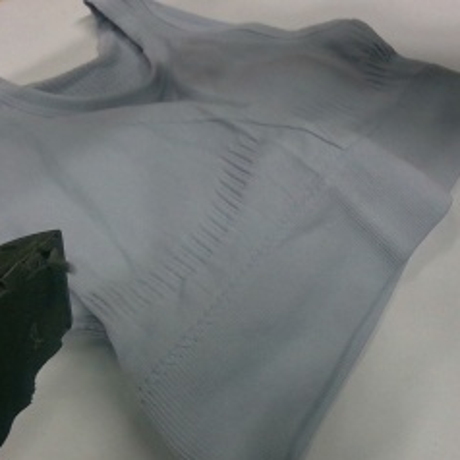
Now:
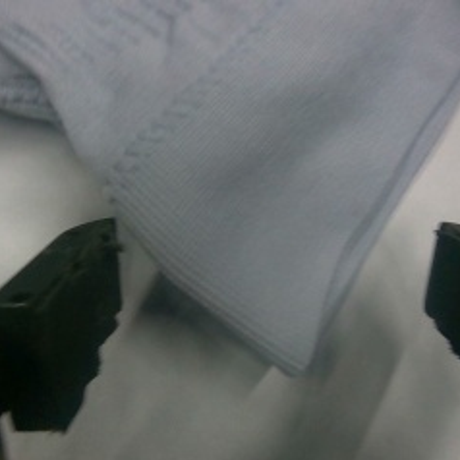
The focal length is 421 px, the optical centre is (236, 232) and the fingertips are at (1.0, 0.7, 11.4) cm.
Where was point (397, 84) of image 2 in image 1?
[333, 305]
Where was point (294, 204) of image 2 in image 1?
[260, 399]
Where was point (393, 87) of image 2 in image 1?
[331, 308]
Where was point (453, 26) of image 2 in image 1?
[371, 262]
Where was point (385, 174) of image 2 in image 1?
[326, 371]
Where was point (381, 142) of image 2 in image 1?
[324, 348]
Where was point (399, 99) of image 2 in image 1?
[335, 316]
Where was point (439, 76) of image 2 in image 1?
[364, 296]
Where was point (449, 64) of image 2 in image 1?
[371, 288]
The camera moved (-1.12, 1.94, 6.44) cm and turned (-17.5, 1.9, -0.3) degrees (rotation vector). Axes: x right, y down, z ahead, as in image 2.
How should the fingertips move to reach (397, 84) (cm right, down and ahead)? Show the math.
Match in image 1: (333, 305)
Lens distortion: small
With the camera's turn undone = (333, 305) rotated by (17.5, -1.9, 0.3) degrees = (318, 176)
Disparity in y = 176 − 84 = 92 px
Pixels from centre = 176 − 232 = -56 px
Depth = (focal length × move down − pixels from centre × move ahead) ÷ disparity = (421 × 1.94 − (-56) × 6.44) ÷ 92 = (816.74 − (-360.64)) ÷ 92 = 1177.38 ÷ 92 = 12.8 cm
Right of the camera = (x − centre x) × depth ÷ focal length = (397 − 236) × 12.8 ÷ 421 = 4.9 cm
Down from the camera = (y − centre y) × depth ÷ focal length = (84 − 232) × 12.8 ÷ 421 = -4.5 cm
Offset = (right, down, depth) − fingertips = (4.9, -4.5, 12.8) − (1.0, 0.7, 11.4) = (3.9, -5.2, 1.4) cm
Between the fingers? no
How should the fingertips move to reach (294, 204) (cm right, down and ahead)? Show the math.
Match in image 1: (260, 399)
Lens distortion: small
With the camera's turn undone = (260, 399) rotated by (17.5, -1.9, 0.3) degrees = (244, 262)
Disparity in y = 262 − 204 = 58 px
Pixels from centre = 262 − 232 = 30 px
Depth = (focal length × move down − pixels from centre × move ahead) ÷ disparity = (421 × 1.94 − 30 × 6.44) ÷ 58 = (816.74 − 193.2) ÷ 58 = 623.54 ÷ 58 = 10.8 cm
Right of the camera = (x − centre x) × depth ÷ focal length = (294 − 236) × 10.8 ÷ 421 = 1.5 cm
Down from the camera = (y − centre y) × depth ÷ focal length = (204 − 232) × 10.8 ÷ 421 = -0.7 cm
Offset = (right, down, depth) − fingertips = (1.5, -0.7, 10.8) − (1.0, 0.7, 11.4) = (0.5, -1.4, -0.6) cm
Between the fingers? maybe
